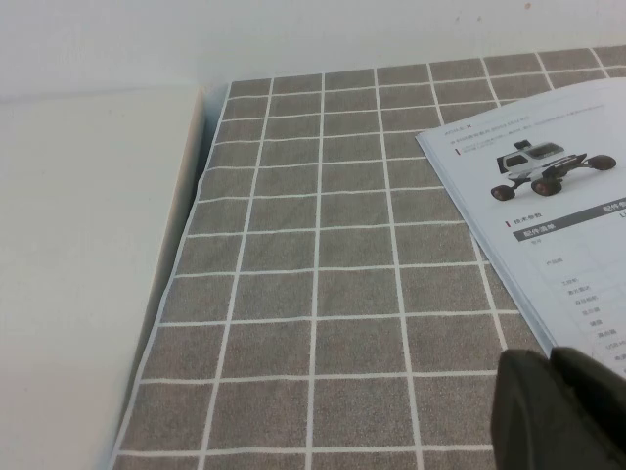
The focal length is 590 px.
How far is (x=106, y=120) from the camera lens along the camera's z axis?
1.915ft

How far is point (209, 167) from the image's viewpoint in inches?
19.35

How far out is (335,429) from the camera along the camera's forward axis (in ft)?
0.944

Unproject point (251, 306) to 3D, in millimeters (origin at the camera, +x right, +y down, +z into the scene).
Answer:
(-35, 39, 357)

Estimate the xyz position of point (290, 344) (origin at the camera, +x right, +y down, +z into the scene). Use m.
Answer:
(-0.011, 0.057, 0.331)

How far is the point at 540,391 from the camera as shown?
92mm

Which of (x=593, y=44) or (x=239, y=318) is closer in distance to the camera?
(x=239, y=318)

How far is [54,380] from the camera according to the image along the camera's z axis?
334 millimetres

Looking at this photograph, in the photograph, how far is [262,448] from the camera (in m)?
0.283

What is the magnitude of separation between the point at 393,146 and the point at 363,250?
0.136m

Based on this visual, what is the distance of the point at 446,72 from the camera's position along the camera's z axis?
586mm

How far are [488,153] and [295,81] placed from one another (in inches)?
8.97

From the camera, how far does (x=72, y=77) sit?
0.625m

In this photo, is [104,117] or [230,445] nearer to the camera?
[230,445]

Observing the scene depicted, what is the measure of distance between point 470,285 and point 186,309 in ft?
0.567

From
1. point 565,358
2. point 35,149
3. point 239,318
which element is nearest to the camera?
point 565,358

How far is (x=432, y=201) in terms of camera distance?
42.5 cm

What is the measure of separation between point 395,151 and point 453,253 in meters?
0.134

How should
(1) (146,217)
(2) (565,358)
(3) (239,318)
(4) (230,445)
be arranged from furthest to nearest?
1. (1) (146,217)
2. (3) (239,318)
3. (4) (230,445)
4. (2) (565,358)

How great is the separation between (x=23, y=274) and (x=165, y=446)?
0.192m

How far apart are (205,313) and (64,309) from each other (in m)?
0.096

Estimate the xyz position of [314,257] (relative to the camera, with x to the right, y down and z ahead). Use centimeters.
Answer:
(0.3, 0.9, 38.9)

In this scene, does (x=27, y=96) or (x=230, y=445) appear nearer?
(x=230, y=445)
